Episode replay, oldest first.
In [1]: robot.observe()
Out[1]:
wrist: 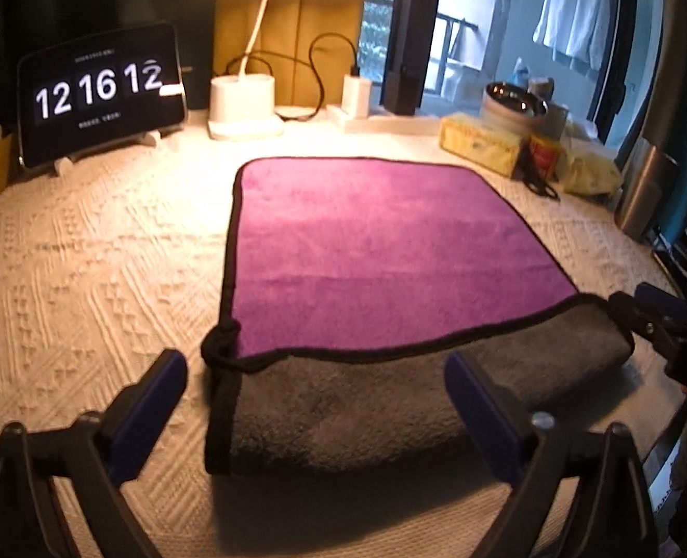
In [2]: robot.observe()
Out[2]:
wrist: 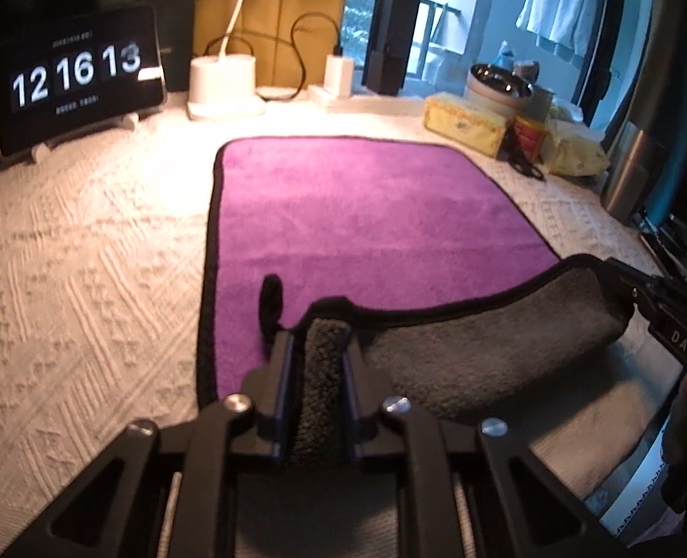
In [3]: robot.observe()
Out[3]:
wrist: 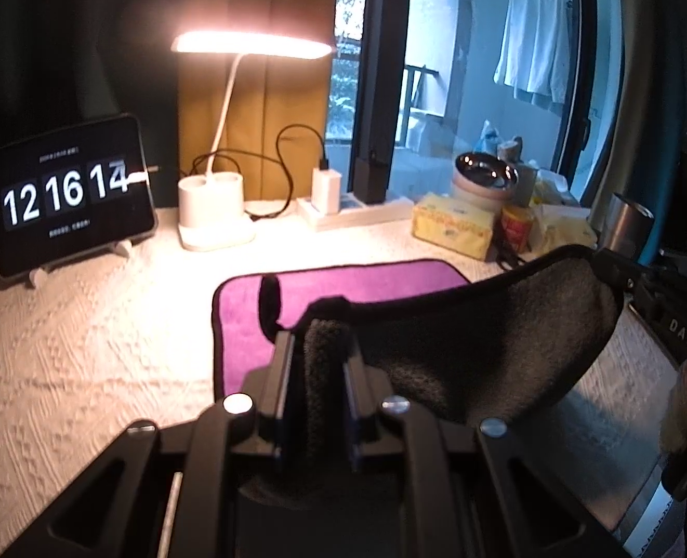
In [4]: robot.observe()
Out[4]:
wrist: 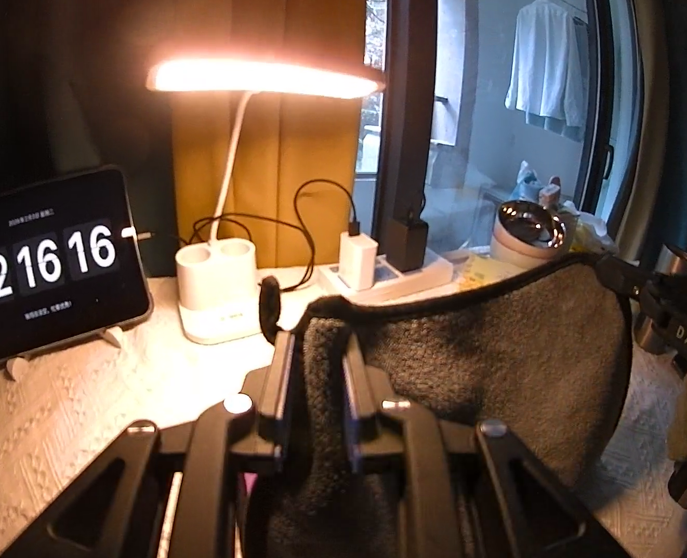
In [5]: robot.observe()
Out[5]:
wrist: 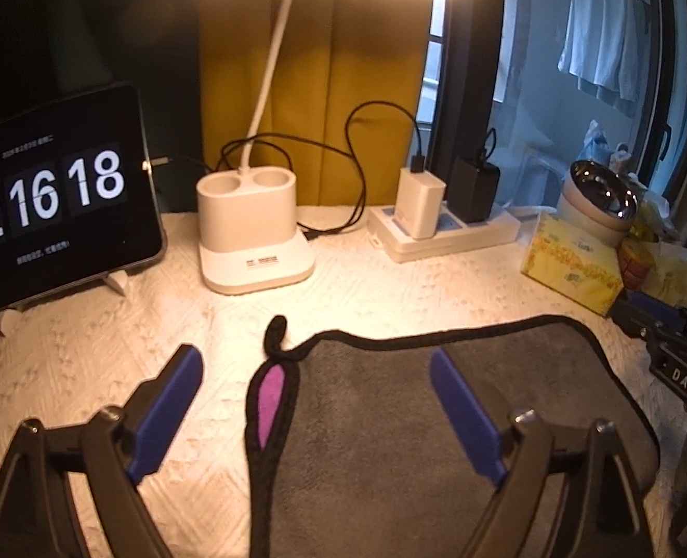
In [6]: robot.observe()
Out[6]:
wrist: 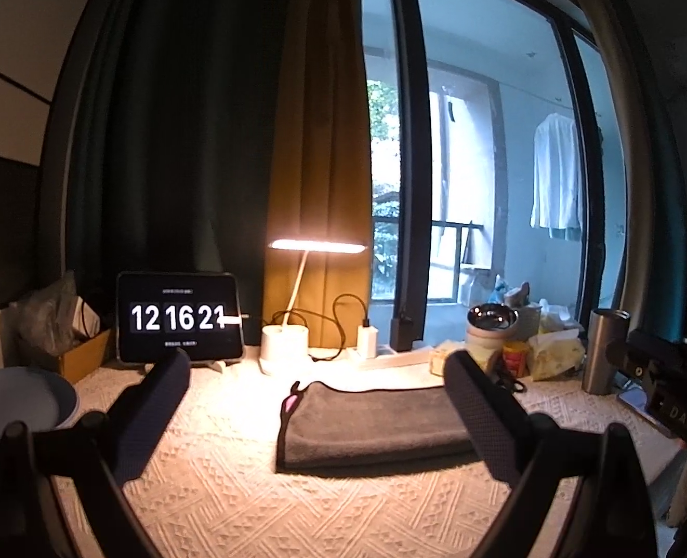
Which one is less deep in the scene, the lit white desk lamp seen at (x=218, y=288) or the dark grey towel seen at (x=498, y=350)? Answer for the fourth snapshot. I'd say the dark grey towel.
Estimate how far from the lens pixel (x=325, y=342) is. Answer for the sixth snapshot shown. Maybe 69.9 cm.
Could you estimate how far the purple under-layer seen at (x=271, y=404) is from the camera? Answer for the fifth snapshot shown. Maybe 18.1 cm.
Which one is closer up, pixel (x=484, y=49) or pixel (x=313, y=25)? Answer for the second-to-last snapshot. Pixel (x=313, y=25), by the look of it.
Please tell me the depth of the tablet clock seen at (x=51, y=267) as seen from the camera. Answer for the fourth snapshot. Maybe 23.0 cm.
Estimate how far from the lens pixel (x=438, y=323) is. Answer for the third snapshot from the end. Its depth is about 16.0 cm.
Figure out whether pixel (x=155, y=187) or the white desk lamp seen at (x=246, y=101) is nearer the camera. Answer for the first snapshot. Pixel (x=155, y=187) is closest.
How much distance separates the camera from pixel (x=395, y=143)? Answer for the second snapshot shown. Roughly 35.4 cm from the viewpoint.
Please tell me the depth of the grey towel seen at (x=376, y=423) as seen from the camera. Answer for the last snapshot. Close to 41.4 cm.
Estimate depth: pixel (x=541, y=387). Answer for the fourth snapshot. It's roughly 15.0 cm from the lens.
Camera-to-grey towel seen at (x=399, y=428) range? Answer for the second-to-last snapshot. The depth is 17.3 cm.
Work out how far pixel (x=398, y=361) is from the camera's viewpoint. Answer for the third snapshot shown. 14.3 cm or so.
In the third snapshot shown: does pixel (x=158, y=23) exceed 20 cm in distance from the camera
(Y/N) Y
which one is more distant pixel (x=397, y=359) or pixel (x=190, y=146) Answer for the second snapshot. Pixel (x=190, y=146) is the farther one.
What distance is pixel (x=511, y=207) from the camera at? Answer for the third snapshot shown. That's 46.6 cm.
